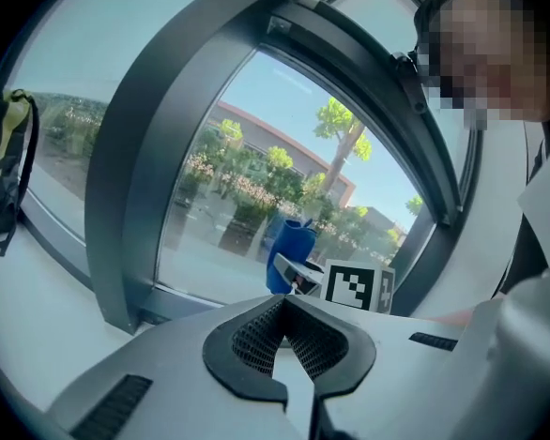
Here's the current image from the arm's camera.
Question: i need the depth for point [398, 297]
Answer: The depth is 46.2 cm.

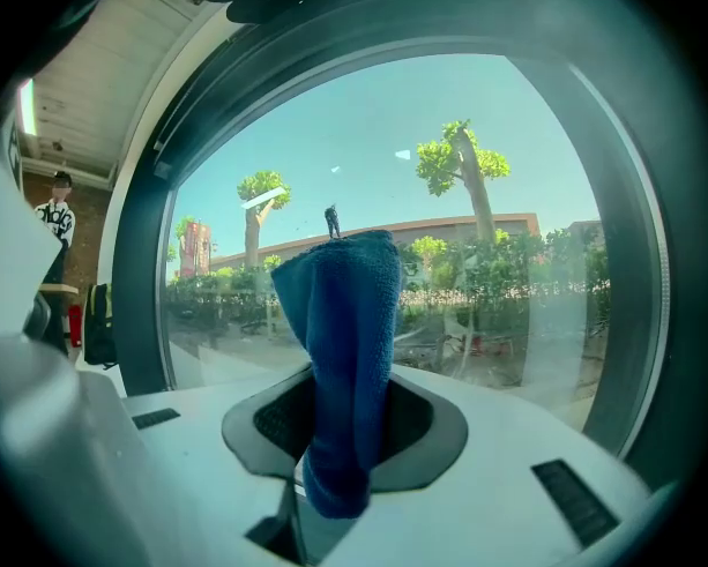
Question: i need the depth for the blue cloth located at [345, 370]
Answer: The depth is 7.4 cm.

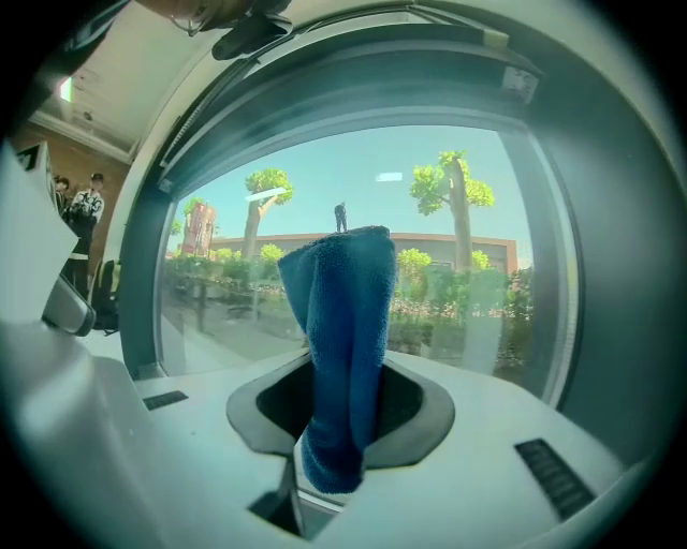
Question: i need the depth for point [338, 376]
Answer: The depth is 7.2 cm.

